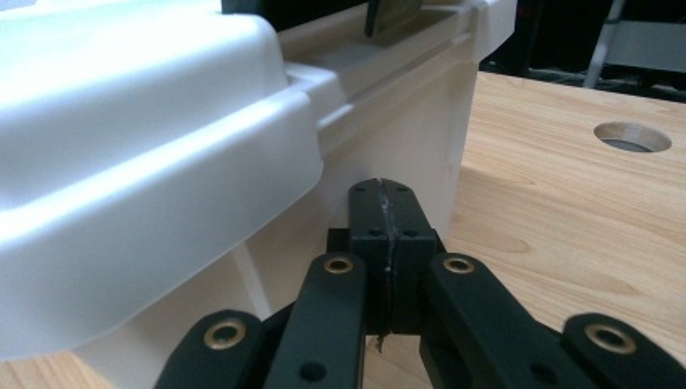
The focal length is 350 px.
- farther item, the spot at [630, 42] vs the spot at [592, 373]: spot at [630, 42]
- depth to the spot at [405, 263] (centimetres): 7.6
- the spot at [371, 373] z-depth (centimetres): 15.2
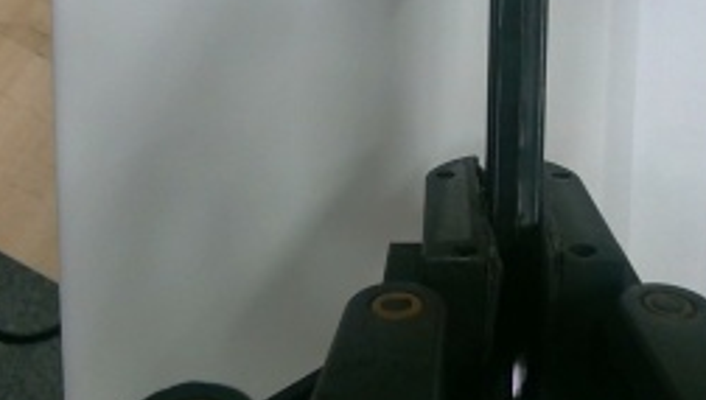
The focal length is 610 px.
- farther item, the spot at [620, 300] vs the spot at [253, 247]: spot at [253, 247]
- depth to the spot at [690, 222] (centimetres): 19.3
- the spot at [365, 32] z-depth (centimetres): 19.6
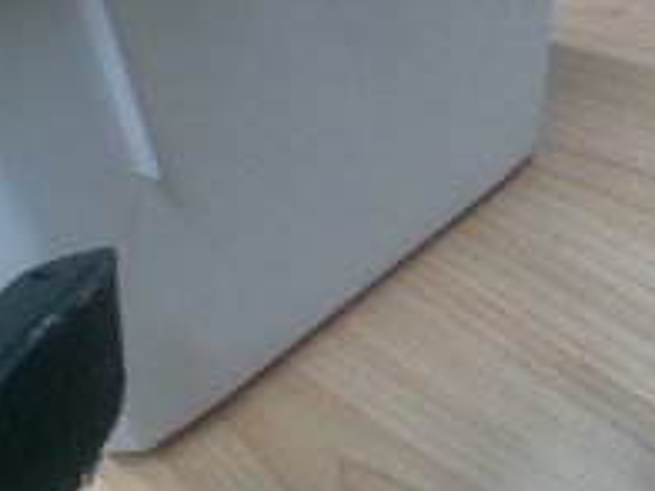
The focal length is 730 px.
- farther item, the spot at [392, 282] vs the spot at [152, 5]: spot at [392, 282]
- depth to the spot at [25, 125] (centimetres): 10.5
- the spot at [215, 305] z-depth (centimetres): 14.9
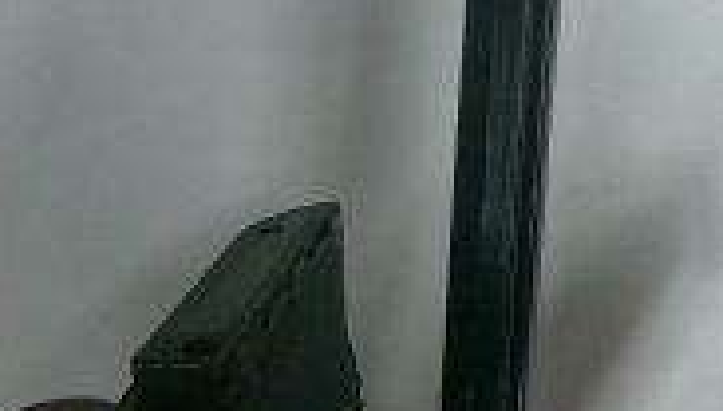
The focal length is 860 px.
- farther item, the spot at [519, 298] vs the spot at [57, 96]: spot at [57, 96]
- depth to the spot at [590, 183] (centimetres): 13.1
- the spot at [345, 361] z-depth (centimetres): 10.0
